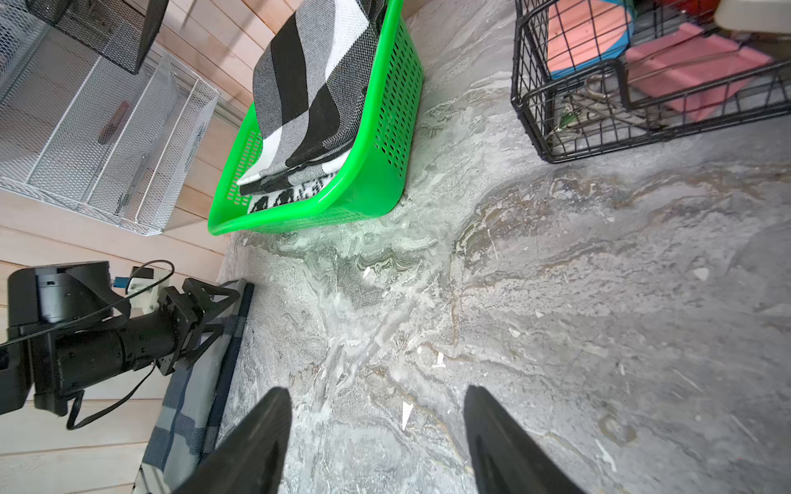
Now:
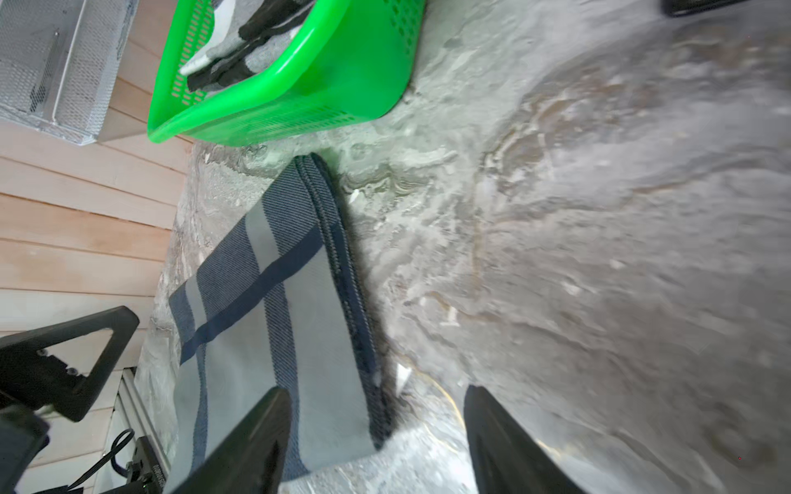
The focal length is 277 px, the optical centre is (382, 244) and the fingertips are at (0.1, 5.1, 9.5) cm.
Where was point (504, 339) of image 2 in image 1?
[476, 374]
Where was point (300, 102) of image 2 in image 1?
[329, 210]
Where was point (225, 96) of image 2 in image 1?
[280, 209]
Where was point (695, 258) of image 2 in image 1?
[580, 308]
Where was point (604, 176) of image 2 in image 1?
[527, 257]
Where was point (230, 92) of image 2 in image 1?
[284, 207]
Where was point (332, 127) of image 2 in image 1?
[349, 221]
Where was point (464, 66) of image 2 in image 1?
[439, 183]
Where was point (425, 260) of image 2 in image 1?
[419, 318]
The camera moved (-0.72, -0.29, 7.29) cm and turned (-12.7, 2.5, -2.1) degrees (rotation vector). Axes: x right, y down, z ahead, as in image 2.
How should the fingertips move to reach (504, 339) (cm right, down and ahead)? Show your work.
Same point in image 1: (476, 374)
Lens distortion: small
Without the rotation = (476, 374) rotated by (12.7, -2.5, 2.1) degrees = (453, 307)
Parallax in x = 453 − 504 = -51 px
Pixels from centre = 453 − 382 = 71 px
Depth = (focal length × move right − pixels from centre × move ahead) / parallax = (277 × (-0.72) − 71 × 7.29) / (-51) = (-199.44 − 517.59) / (-51) = -717.03 / (-51) = 14.1 cm
Right of the camera ≈ 6.2 cm
Down from the camera ≈ 4.5 cm
Offset = (right, down, depth) − fingertips = (6.2, 4.5, 14.1) − (0.1, 5.1, 9.5) = (6.1, -0.6, 4.6) cm
Between the fingers? no
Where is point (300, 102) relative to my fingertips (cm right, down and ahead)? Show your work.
Same point in image 1: (329, 210)
Lens distortion: small, but non-square pixels can throw off triangulation
Depth by eye ≈ 19.5 cm
Right of the camera ≈ -5.8 cm
Down from the camera ≈ -9.3 cm
Offset = (right, down, depth) − fingertips = (-5.8, -9.3, 19.5) − (0.1, 5.1, 9.5) = (-5.9, -14.4, 10.0) cm
Between the fingers? no
